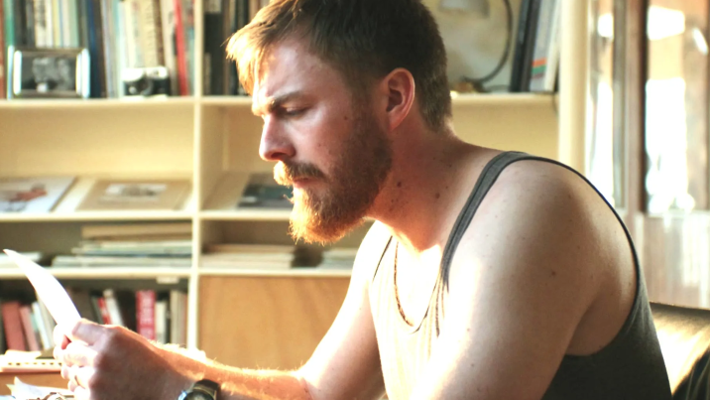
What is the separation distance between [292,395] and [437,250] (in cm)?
35

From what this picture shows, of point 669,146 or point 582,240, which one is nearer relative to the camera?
point 582,240

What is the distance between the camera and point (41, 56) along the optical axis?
9.86 ft

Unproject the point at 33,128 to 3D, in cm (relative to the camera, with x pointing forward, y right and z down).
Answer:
(333, -103, -23)

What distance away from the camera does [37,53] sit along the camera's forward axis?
3005mm

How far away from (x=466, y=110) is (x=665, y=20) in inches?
42.3

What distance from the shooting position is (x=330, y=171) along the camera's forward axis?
57.8 inches

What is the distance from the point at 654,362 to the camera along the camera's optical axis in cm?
128

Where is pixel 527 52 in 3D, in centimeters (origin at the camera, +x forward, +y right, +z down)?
(302, 48, -42)

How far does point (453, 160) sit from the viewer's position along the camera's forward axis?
1452mm

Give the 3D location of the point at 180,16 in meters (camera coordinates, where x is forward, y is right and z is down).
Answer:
(3.05, -0.50, -0.53)

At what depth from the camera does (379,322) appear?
153cm

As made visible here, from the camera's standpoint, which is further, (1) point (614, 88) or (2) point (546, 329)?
(1) point (614, 88)

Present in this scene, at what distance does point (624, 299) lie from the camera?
1256 millimetres

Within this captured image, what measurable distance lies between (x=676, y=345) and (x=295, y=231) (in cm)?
57

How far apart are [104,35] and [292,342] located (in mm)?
1056

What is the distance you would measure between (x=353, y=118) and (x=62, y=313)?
0.47 m

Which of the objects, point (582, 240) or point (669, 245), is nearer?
point (582, 240)

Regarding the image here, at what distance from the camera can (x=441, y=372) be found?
1113 millimetres

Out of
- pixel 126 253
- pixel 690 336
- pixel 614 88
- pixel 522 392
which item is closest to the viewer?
pixel 522 392

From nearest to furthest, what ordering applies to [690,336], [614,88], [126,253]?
[690,336] → [126,253] → [614,88]

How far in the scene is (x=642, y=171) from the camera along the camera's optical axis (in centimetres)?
375

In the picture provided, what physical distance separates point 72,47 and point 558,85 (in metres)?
1.40
